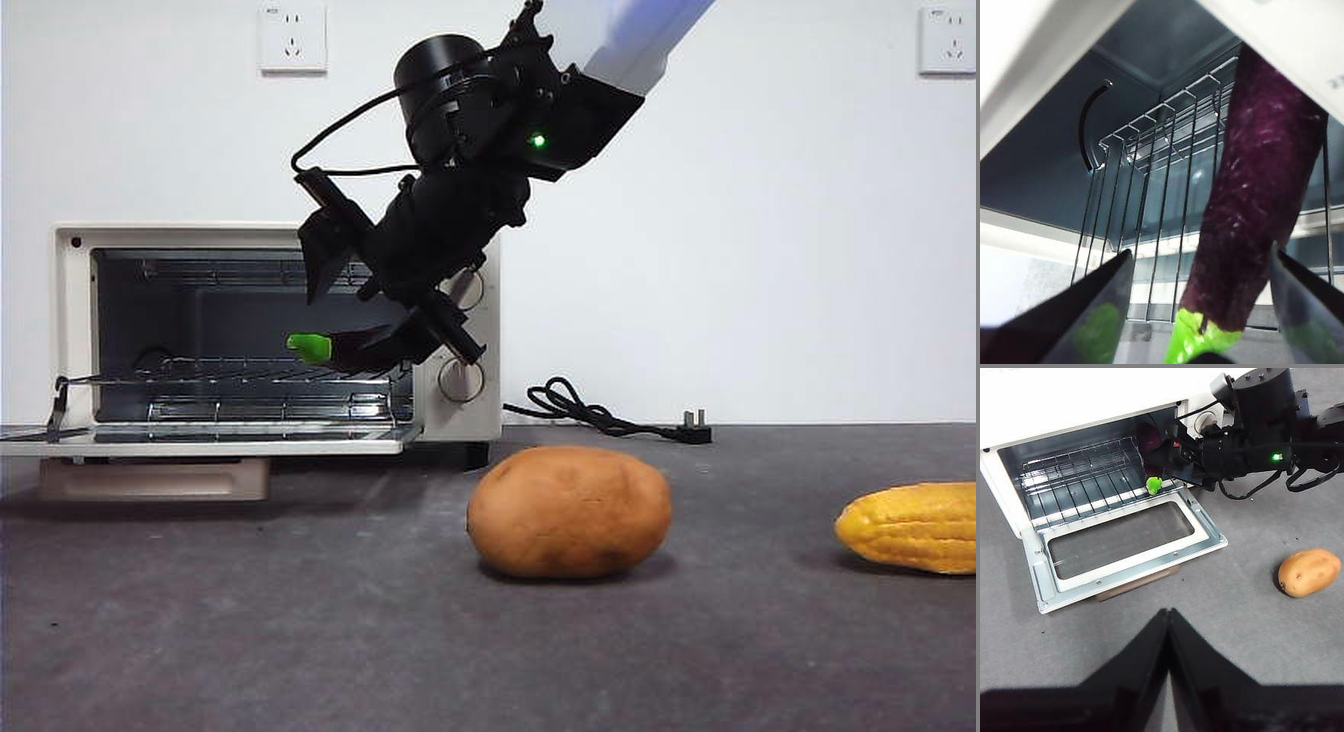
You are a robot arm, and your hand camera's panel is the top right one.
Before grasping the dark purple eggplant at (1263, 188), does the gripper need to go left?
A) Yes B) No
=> B
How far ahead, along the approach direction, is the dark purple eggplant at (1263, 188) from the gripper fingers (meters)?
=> 0.005 meters
